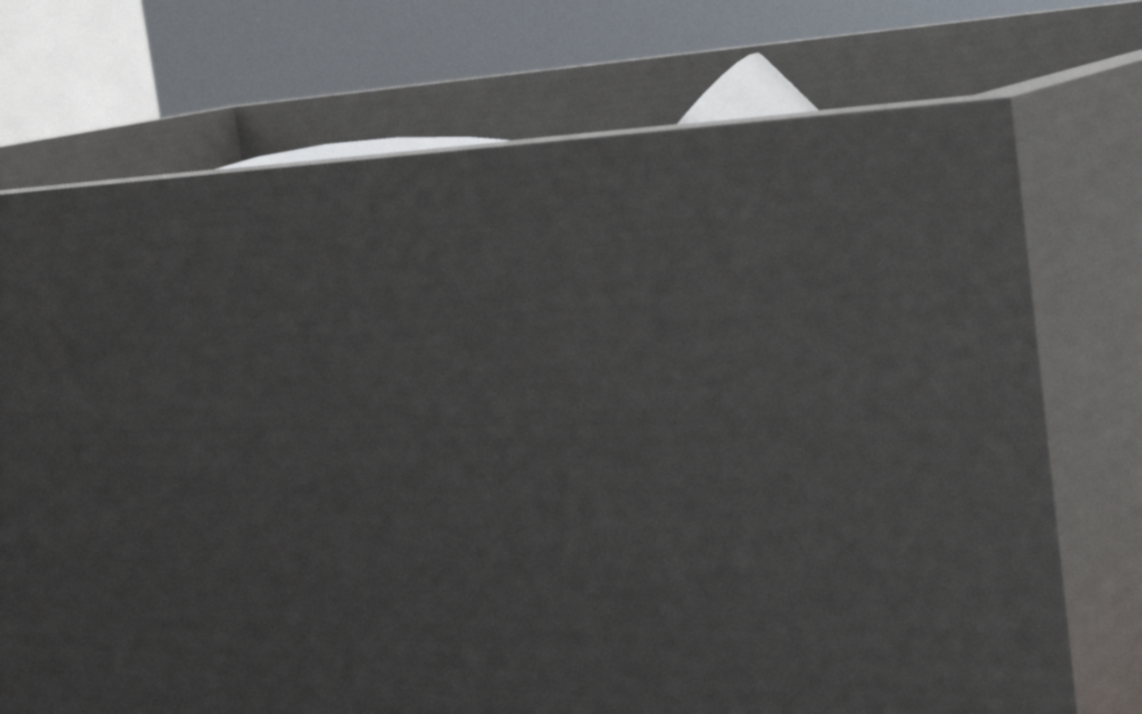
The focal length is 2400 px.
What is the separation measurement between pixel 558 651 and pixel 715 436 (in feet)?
0.16

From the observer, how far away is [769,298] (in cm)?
34.8

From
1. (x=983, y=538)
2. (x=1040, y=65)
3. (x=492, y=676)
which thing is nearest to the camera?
(x=983, y=538)

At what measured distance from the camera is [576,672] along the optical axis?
14.97 inches

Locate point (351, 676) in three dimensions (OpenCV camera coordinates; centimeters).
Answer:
(-3.7, 5.4, 40.6)

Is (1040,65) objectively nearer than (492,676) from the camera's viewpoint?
No

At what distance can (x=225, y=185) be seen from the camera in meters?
0.40

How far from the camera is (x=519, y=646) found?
385mm

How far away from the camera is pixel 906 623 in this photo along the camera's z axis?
13.63 inches

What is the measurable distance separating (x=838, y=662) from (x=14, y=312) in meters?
0.17

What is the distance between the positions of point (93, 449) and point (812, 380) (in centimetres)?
14.6

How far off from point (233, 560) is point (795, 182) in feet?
0.43

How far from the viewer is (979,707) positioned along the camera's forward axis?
34.2cm

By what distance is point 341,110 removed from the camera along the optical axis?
2.468ft

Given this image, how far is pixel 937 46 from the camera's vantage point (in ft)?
2.10

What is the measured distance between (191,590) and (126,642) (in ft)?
0.07

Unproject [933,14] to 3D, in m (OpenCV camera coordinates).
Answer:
(0.179, -0.169, 1.188)

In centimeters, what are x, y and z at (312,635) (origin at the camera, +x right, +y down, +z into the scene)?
(-4.4, 4.8, 40.9)

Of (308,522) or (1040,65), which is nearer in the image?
(308,522)

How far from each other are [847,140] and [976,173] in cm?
2.0

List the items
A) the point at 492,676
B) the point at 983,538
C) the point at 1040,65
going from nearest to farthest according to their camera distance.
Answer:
the point at 983,538 < the point at 492,676 < the point at 1040,65

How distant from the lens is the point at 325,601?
0.41 metres

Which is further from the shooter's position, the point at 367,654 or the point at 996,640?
the point at 367,654
